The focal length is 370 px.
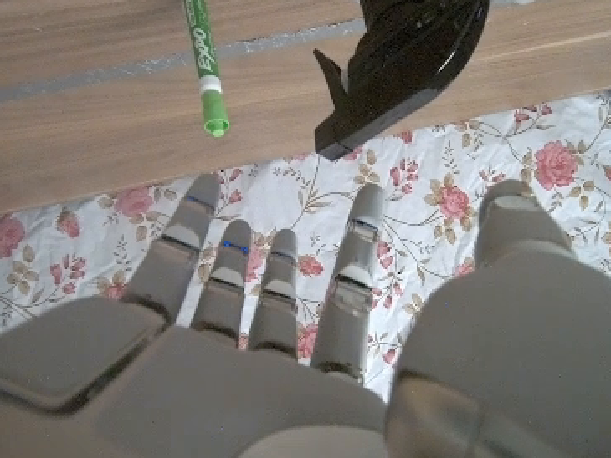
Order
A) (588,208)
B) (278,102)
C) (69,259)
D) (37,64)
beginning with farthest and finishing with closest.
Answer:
1. (588,208)
2. (69,259)
3. (278,102)
4. (37,64)

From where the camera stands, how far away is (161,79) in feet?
1.329

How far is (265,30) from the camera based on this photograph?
37.8 cm

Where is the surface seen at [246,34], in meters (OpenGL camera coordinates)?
(-0.056, 0.171, -0.376)

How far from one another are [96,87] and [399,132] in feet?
1.538

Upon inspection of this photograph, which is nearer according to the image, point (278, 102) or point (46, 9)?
point (46, 9)

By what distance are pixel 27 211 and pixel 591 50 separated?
0.896 m

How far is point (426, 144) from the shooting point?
2.221 feet

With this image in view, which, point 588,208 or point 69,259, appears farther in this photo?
point 588,208

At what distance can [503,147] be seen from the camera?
68.3 centimetres

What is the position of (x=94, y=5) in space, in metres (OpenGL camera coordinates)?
(-0.166, 0.161, -0.313)

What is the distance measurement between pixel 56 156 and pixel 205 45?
311mm

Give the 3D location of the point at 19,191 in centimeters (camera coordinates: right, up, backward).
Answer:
(-40.4, 4.7, -54.0)

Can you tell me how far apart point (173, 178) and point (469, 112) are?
51.1 centimetres

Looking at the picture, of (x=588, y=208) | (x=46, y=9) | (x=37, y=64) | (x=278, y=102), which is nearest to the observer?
(x=46, y=9)

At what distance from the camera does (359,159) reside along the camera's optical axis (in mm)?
666

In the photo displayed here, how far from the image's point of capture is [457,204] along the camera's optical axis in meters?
0.660

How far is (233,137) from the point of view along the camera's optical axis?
1.794 ft

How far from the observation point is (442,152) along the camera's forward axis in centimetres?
67.6

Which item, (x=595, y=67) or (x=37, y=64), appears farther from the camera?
(x=595, y=67)

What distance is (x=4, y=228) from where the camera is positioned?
1.987 feet

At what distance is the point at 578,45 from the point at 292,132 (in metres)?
0.419

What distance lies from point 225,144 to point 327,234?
0.700 ft
